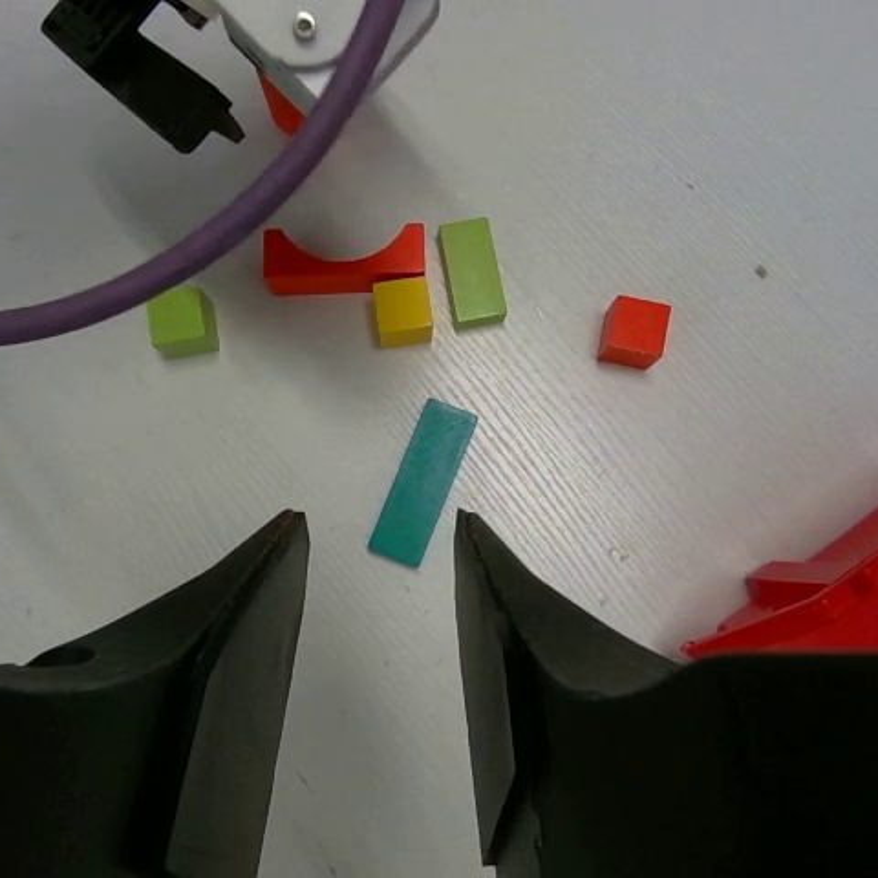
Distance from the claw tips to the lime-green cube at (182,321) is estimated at 21.9 cm.
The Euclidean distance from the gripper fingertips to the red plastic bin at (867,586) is 20.3 cm.
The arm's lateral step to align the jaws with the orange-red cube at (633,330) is 10.7 cm right.
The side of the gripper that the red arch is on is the left.
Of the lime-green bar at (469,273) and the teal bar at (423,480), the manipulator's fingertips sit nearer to the teal bar.
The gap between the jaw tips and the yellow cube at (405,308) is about 19.7 cm.
